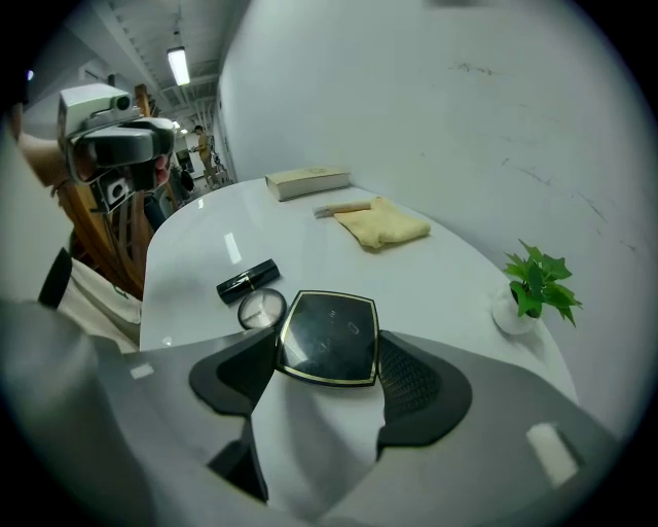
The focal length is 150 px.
The shiny black square case at <329, 327> lies at roughly 9 centimetres from the camera.
A straight line from pixel <199, 160> to the shiny black square case at <329, 327> would be 531 centimetres long.
Seen from the camera, pixel <400, 211> lies at a depth of 32 centimetres.
In camera coordinates, pixel <199, 160> has a depth of 299 centimetres.
Of the two, pixel <421, 321> and pixel <365, 142>, the farther is pixel <365, 142>.
Between pixel <404, 210> and pixel <405, 322>, the nearer to the camera turns out to be pixel <405, 322>.
Along the camera's viewing axis, pixel <322, 188> is 42 centimetres out.
